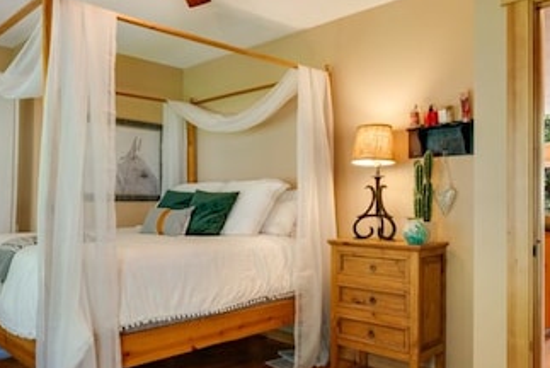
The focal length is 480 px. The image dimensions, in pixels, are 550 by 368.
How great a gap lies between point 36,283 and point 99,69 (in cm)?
105

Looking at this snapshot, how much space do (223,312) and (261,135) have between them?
1844mm

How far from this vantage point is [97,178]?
2.12m

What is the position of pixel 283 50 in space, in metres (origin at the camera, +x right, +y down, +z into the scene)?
(0.04, -1.09, 4.09)

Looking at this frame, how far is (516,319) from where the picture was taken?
2.43m

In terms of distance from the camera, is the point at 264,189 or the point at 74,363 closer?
the point at 74,363

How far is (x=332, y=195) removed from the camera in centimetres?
350

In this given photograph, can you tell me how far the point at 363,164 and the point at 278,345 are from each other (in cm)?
157

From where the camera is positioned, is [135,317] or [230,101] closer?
[135,317]

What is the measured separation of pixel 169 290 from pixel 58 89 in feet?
3.78

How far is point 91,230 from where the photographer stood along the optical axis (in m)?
2.10

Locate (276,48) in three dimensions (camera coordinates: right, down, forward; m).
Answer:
(-0.02, -1.12, 4.14)

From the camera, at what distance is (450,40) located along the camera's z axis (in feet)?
10.7

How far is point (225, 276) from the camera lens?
9.21 feet

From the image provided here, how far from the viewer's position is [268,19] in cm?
368

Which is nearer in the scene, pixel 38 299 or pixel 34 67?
pixel 38 299

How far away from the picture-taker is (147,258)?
242 centimetres

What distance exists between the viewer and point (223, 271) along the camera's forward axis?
2802 mm

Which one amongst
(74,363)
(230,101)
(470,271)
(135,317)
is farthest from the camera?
(230,101)

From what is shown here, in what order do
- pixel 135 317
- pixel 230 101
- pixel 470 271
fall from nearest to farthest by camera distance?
pixel 135 317 → pixel 470 271 → pixel 230 101

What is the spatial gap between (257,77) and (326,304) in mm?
1996

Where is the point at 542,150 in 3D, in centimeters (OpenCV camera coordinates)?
(119, -15, 251)

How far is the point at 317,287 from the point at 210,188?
125 cm
